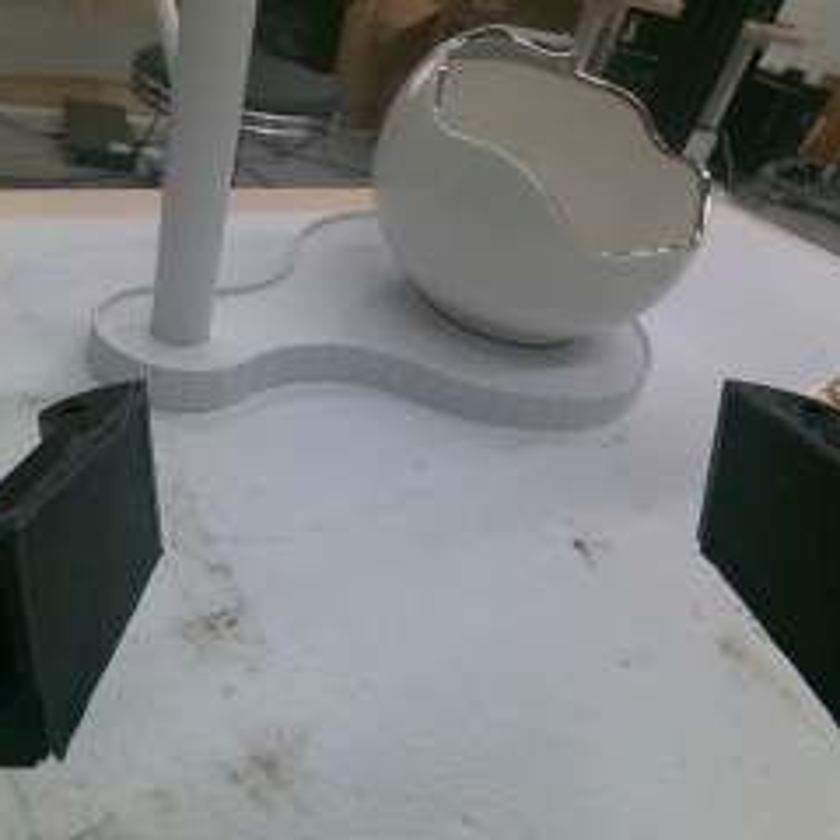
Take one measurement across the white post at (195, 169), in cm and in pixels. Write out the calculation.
Physical span: about 1.8 cm
Edge pixels: (166, 166), (228, 174)
Span in the image = sqrt((228 - 166)^2 + (174 - 166)^2) = 63 px
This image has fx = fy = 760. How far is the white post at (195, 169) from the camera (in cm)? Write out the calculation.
Depth = focal length * physical span / span in the image = 760 * 1.8 / 63 = 21.7 cm
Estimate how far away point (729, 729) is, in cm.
19.8
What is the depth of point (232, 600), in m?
0.193
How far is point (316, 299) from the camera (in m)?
0.309
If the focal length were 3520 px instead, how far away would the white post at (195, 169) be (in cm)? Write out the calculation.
Depth = focal length * physical span / span in the image = 3520 * 1.8 / 63 = 100.6 cm
